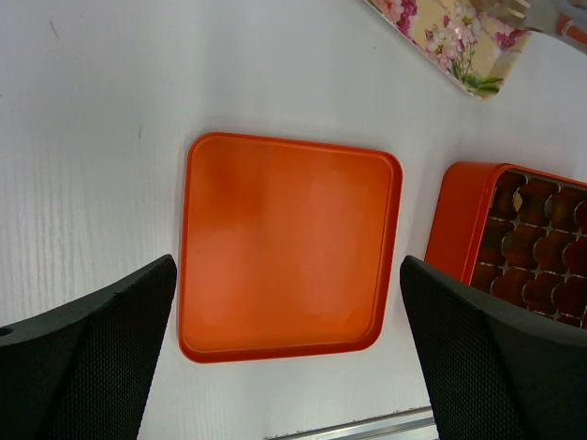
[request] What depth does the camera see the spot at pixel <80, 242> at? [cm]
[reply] Approximately 26.1 cm.
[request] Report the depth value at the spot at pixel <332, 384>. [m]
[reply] 0.354 m or so.
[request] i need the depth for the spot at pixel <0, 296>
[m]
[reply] Looks like 0.251 m.
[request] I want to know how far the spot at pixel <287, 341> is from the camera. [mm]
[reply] It's about 329 mm away.
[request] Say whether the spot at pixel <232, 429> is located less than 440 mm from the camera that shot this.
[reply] yes
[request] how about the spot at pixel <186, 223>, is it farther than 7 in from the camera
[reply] yes
